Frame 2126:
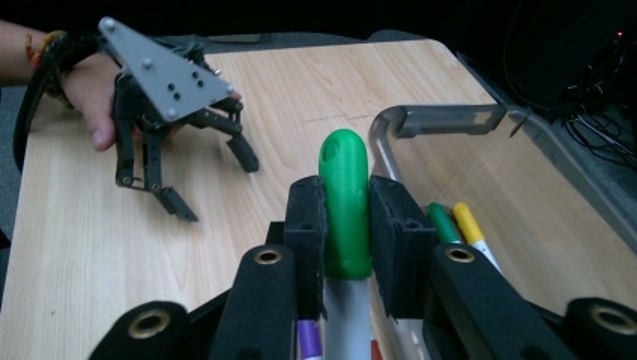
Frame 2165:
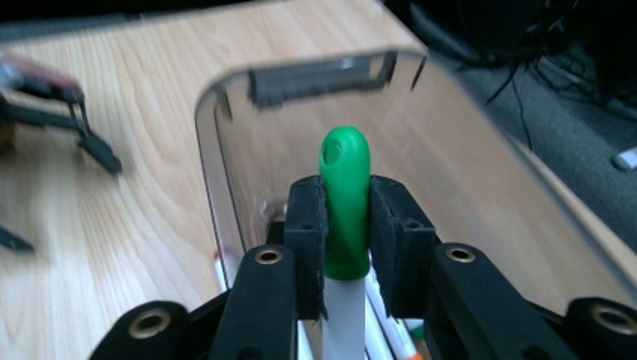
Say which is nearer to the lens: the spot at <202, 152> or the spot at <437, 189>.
spot at <202, 152>
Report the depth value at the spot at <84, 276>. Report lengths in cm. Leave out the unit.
23.8
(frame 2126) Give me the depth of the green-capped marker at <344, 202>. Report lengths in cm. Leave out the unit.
9.6
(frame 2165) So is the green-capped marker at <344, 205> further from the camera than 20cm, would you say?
no
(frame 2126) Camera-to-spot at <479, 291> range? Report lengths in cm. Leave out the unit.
5.7
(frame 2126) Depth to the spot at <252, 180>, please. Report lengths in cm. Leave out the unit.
34.6
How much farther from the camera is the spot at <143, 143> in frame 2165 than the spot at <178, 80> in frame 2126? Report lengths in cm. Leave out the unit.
7.5
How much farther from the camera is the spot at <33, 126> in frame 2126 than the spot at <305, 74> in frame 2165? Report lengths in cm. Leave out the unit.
14.2
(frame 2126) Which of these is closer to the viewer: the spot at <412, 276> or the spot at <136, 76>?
spot at <412, 276>
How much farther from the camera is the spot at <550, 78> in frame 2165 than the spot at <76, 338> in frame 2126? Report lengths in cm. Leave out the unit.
129.7
